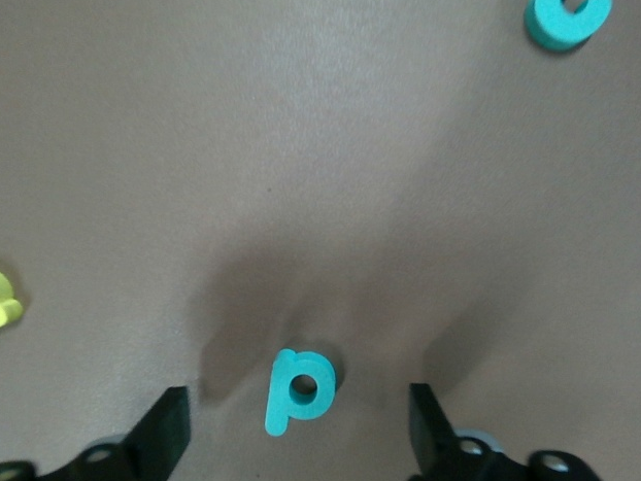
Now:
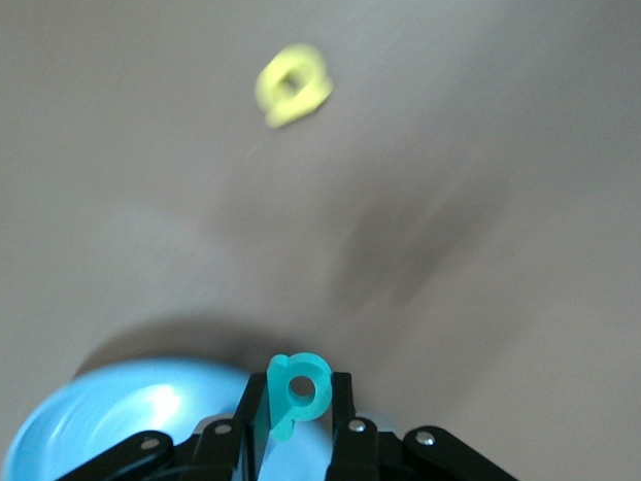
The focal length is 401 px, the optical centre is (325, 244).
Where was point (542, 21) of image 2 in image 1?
[241, 238]
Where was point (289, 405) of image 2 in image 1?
moved
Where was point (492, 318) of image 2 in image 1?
out of view
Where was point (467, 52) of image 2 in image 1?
[164, 270]
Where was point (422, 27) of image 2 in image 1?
[111, 246]
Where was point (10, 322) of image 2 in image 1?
out of view
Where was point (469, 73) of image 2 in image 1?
[170, 292]
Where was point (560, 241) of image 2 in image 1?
[307, 475]
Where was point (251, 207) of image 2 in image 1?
out of view
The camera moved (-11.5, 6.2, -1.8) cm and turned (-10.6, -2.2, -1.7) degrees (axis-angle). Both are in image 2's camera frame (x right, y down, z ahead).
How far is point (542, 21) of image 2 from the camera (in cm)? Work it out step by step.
In image 1: (241, 238)
Lens distortion: small
Corrected for the turn = (241, 238) rotated by (10.6, 2.2, 1.7) degrees = (257, 161)
Parallax in x = 257 − 542 = -285 px
Pixels from centre = 257 − 325 = -68 px
Depth = (focal length × move right − pixels from centre × move ahead) / parallax = (401 × (-11.5) − (-68) × (-1.8)) / (-285) = (-4611.5 − 122.4) / (-285) = -4733.9 / (-285) = 16.6 cm
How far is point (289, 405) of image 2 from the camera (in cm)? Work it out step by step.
In image 1: it moved, so can't triangulate
Depth by eye ≈ 14.3 cm
